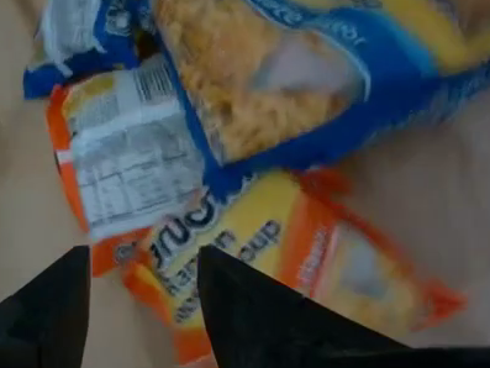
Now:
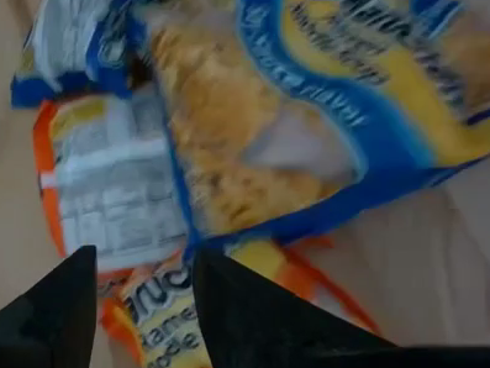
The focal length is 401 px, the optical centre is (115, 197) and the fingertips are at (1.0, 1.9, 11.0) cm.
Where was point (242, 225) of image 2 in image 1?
[257, 148]
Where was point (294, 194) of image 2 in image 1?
[304, 112]
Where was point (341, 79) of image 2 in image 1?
[339, 9]
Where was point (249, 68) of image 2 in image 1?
[250, 11]
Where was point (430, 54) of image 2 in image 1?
out of view
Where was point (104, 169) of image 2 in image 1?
[118, 135]
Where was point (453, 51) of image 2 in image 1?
out of view
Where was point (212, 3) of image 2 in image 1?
out of view
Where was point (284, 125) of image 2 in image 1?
[288, 51]
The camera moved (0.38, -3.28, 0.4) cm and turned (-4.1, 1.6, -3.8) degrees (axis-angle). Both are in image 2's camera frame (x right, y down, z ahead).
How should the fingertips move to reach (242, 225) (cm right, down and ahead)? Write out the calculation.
Same point in image 1: (257, 148)
Lens distortion: small
Corrected for the turn = (257, 148) rotated by (4.1, -1.6, 3.8) degrees = (250, 128)
Disparity in y = 128 - 225 = -97 px
Pixels from centre = 128 - 197 = -69 px
Depth = (focal length * move down - pixels from centre * move ahead) / disparity = (401 * (-3.28) - (-69) * 0.4) / (-97) = (-1315.28 - (-27.6)) / (-97) = -1287.68 / (-97) = 13.3 cm
Right of the camera = (x - centre x) * depth / focal length = (242 - 115) * 13.3 / 401 = 4.2 cm
Down from the camera = (y - centre y) * depth / focal length = (225 - 197) * 13.3 / 401 = 0.9 cm
From the fingertips = (right, down, depth) - fingertips = (4.2, 0.9, 13.3) - (1.0, 1.9, 11.0) = (3.2, -1.0, 2.3) cm
Between the fingers? no
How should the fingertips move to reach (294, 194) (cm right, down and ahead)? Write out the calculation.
Same point in image 1: (304, 112)
Lens distortion: small
Corrected for the turn = (304, 112) rotated by (4.1, -1.6, 3.8) degrees = (300, 95)
Disparity in y = 95 - 194 = -99 px
Pixels from centre = 95 - 197 = -102 px
Depth = (focal length * move down - pixels from centre * move ahead) / disparity = (401 * (-3.28) - (-102) * 0.4) / (-99) = (-1315.28 - (-40.8)) / (-99) = -1274.48 / (-99) = 12.9 cm
Right of the camera = (x - centre x) * depth / focal length = (294 - 115) * 12.9 / 401 = 5.8 cm
Down from the camera = (y - centre y) * depth / focal length = (194 - 197) * 12.9 / 401 = -0.1 cm
From the fingertips = (right, down, depth) - fingertips = (5.8, -0.1, 12.9) - (1.0, 1.9, 11.0) = (4.8, -2.0, 1.9) cm
Between the fingers? no
